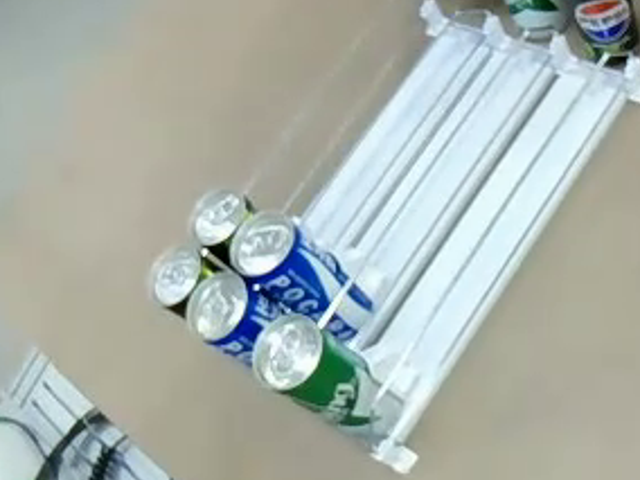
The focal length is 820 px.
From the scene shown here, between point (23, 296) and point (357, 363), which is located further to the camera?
point (23, 296)

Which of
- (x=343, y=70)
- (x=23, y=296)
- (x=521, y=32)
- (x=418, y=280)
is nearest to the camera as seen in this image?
(x=418, y=280)

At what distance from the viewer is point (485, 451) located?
22.62 inches

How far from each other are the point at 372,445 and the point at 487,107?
31.3 centimetres

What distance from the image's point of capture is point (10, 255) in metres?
0.990

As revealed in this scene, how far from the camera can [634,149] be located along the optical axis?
62.6cm

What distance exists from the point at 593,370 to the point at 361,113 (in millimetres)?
351

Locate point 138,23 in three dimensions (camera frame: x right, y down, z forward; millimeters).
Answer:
(-252, -295, 1084)

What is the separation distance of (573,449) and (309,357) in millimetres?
199

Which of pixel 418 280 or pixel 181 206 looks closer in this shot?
pixel 418 280

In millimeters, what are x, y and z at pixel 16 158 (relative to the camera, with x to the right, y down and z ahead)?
(-1068, -296, 2754)

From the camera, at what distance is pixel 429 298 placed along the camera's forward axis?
2.128 ft

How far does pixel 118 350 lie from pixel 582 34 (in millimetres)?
532

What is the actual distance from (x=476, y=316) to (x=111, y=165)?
1.710 feet

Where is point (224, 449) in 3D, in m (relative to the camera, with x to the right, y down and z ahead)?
(-0.086, 0.179, 0.693)

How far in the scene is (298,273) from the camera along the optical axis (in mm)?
577

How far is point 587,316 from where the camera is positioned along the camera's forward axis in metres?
0.583

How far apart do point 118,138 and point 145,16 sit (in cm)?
21.0

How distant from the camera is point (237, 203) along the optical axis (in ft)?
2.088

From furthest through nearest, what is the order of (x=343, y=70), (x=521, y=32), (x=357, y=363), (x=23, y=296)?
(x=23, y=296) > (x=343, y=70) > (x=521, y=32) > (x=357, y=363)

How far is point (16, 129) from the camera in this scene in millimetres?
2844

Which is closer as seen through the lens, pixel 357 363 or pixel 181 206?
pixel 357 363

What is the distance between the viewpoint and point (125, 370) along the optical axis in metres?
0.794
